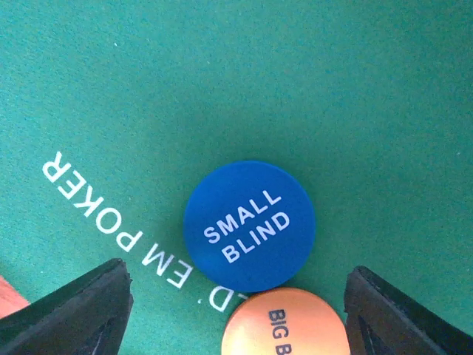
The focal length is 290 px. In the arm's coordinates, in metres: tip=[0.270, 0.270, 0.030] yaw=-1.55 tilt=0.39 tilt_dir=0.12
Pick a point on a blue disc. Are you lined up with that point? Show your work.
Blue disc: at (250, 216)
Spot straight below the gripper: (241, 267)
Offset right in the image ≈ 0.003 m
Offset up in the image ≈ 0.019 m
Image right, in the arm's axes = (cos(yaw), sin(yaw)) = (cos(-1.55), sin(-1.55)) = (0.021, -1.000)
Image up, in the arm's axes = (-sin(yaw), cos(yaw)) = (1.000, 0.021)
Move = offset right · image right + offset up · image up = 0.003 · (0.021, -1.000) + 0.019 · (1.000, 0.021) = (0.019, -0.003) m
Goal = tip + move = (0.270, 0.270) + (0.019, -0.003) = (0.289, 0.267) m
Distance to move = √(0.019² + (-0.003)²) = 0.019 m
Lined up (within 0.02 m)? 0.019 < 0.02, so yes
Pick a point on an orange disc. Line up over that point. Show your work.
Orange disc: at (283, 321)
Spot straight below the gripper: (241, 267)
Offset right in the image ≈ 0.016 m
Offset up in the image ≈ -0.021 m
Image right, in the arm's axes = (cos(yaw), sin(yaw)) = (cos(-1.55), sin(-1.55)) = (0.021, -1.000)
Image up, in the arm's axes = (-sin(yaw), cos(yaw)) = (1.000, 0.021)
Move = offset right · image right + offset up · image up = 0.016 · (0.021, -1.000) + (-0.021) · (1.000, 0.021) = (-0.021, -0.016) m
Goal = tip + move = (0.270, 0.270) + (-0.021, -0.016) = (0.249, 0.254) m
Distance to move = √((-0.021)² + (-0.016)²) = 0.026 m
Lined up before moving (within 0.02 m)? 0.026 ≥ 0.02, so no
